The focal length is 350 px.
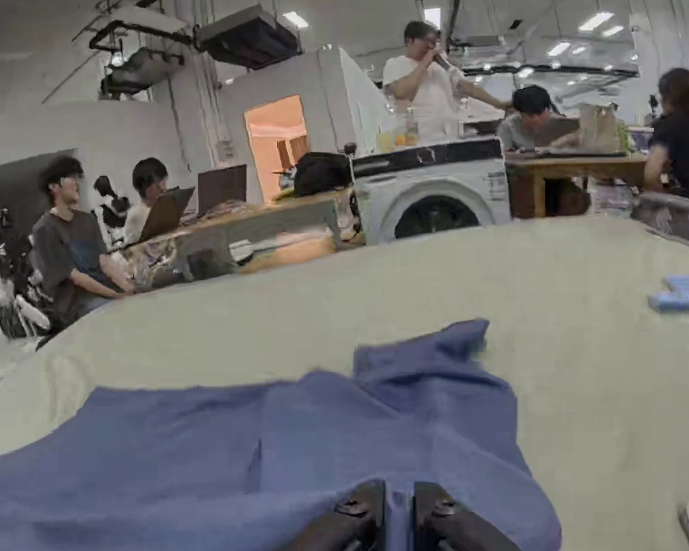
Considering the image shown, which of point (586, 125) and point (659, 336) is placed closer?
point (659, 336)

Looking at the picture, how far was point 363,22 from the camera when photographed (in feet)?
22.146

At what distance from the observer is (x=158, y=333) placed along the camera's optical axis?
0.744 meters

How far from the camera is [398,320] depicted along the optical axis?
513 millimetres

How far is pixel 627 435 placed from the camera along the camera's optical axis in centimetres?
20.0

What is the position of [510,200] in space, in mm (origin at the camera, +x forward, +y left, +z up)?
(1338, -669, 330)

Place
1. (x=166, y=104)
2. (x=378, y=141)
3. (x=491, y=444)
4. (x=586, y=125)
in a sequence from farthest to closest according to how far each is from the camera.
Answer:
(x=378, y=141), (x=166, y=104), (x=586, y=125), (x=491, y=444)

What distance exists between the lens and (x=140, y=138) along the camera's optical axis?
5128mm

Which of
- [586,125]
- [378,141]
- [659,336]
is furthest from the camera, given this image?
[378,141]

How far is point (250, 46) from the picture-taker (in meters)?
4.827

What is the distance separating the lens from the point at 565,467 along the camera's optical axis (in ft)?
0.651

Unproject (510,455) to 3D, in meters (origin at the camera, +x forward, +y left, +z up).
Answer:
(0.223, -0.125, -0.135)

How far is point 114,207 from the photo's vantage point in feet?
11.076

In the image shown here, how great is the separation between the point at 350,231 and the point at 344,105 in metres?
5.225

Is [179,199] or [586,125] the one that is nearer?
[586,125]

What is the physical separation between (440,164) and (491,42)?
809.7 cm

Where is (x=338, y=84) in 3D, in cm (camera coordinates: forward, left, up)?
(576.1, 19.0, 337.7)

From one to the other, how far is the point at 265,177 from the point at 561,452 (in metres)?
6.785

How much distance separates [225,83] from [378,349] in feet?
23.090

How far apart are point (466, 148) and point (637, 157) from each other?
737mm

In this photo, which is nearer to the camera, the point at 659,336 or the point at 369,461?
the point at 369,461

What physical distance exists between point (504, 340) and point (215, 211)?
138.1 centimetres

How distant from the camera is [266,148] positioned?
6331 millimetres
